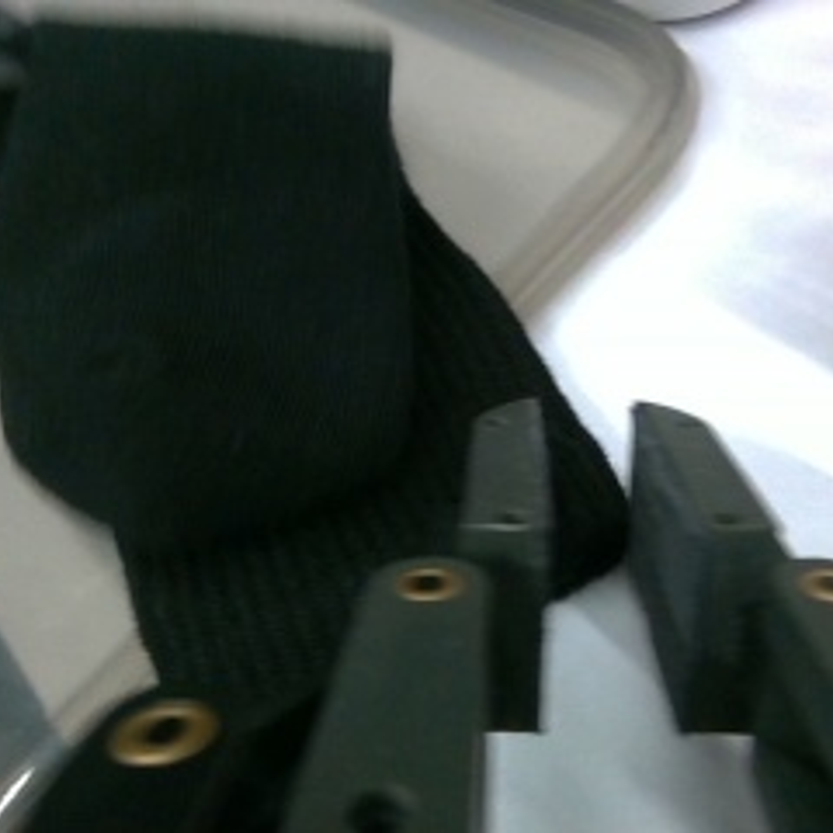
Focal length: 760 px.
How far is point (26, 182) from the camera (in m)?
0.11
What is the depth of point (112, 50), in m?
0.11
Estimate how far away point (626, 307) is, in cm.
13.5
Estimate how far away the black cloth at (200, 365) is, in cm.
11.7
